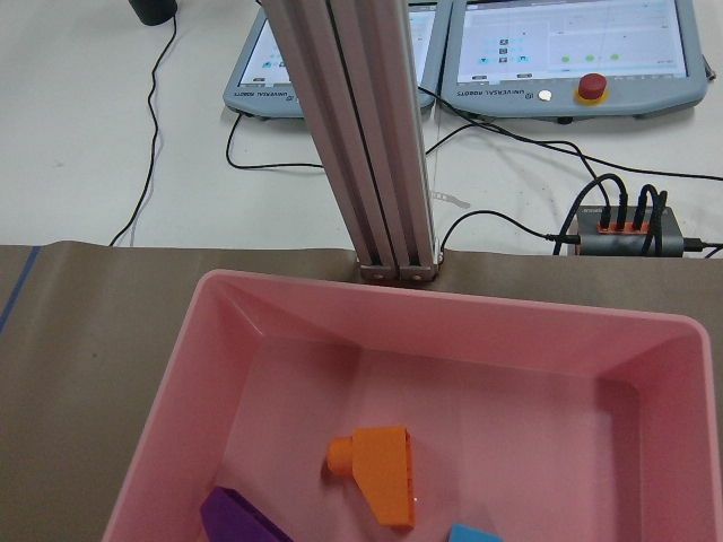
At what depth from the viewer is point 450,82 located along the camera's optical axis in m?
0.662

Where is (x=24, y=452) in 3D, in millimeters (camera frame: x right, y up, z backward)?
(-291, -158, -447)

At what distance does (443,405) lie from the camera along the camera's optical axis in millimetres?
396

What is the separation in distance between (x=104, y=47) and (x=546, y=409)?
923 millimetres

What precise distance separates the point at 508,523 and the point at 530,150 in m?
0.430

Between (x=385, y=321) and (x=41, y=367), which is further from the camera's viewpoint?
(x=41, y=367)

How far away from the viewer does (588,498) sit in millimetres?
349

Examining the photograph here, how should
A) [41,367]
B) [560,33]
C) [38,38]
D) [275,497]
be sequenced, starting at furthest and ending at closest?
[38,38] > [560,33] > [41,367] > [275,497]

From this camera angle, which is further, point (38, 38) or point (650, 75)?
point (38, 38)

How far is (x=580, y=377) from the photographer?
1.269 ft

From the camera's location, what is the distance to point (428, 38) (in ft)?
2.319

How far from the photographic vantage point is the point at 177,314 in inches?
19.07

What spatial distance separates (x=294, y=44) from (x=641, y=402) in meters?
0.328

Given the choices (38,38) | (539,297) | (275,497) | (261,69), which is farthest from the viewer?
(38,38)

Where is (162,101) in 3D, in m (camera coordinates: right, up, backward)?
(-0.309, 0.259, -0.803)

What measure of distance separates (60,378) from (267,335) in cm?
20.1

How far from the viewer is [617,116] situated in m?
0.624

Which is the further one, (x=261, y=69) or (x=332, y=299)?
(x=261, y=69)

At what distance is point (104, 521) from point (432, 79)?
0.590 m

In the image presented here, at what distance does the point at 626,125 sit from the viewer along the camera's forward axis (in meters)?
0.616

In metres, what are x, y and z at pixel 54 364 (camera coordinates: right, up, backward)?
(-0.286, -0.088, -0.484)

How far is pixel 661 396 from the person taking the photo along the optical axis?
0.335 metres

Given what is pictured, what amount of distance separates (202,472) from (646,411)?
0.319 meters
